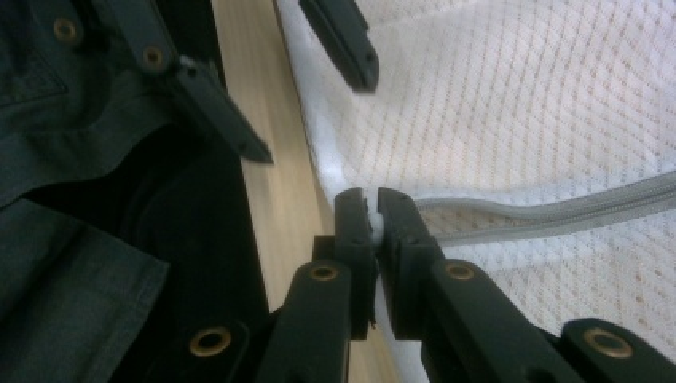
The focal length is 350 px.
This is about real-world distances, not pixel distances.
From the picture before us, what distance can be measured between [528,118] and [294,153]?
4.05 inches

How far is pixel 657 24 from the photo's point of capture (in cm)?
14.8

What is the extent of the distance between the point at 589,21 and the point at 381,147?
4.25 inches

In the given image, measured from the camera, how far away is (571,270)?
0.132 m

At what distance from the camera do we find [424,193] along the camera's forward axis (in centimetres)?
13.5

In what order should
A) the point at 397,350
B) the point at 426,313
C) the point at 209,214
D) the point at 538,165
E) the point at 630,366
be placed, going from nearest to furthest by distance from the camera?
the point at 630,366 < the point at 426,313 < the point at 397,350 < the point at 538,165 < the point at 209,214

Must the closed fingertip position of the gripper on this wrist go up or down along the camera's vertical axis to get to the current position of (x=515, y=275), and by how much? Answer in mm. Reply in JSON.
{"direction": "down", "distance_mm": 26}

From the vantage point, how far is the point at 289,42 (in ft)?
0.545

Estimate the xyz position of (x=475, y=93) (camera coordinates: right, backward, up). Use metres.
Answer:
(0.061, -0.152, 0.043)

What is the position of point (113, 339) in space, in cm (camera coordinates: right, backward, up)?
(-11.0, -16.9, -7.3)

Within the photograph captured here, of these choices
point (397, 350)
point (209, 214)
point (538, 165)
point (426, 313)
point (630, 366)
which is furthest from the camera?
point (209, 214)

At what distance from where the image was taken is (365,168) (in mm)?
150

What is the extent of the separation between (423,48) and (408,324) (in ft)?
0.429

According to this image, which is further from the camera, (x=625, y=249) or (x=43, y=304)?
(x=43, y=304)

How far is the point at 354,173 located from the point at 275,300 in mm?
62

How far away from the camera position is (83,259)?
0.581 feet

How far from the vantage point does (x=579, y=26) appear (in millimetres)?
152

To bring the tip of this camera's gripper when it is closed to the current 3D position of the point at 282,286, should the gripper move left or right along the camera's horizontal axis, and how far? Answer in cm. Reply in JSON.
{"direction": "left", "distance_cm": 3.1}

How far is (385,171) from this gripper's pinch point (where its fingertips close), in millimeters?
41

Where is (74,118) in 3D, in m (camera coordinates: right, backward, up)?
(-0.152, -0.199, 0.042)

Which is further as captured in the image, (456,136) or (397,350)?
(456,136)

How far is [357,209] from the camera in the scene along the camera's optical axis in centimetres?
8.8

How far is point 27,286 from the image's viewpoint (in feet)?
0.525

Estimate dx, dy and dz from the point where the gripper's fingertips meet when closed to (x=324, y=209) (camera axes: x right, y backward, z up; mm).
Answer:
(-14, -33, -1)

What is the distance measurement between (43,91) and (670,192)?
0.309m

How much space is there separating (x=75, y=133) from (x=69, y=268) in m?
0.075

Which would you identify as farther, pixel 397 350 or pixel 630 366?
pixel 397 350
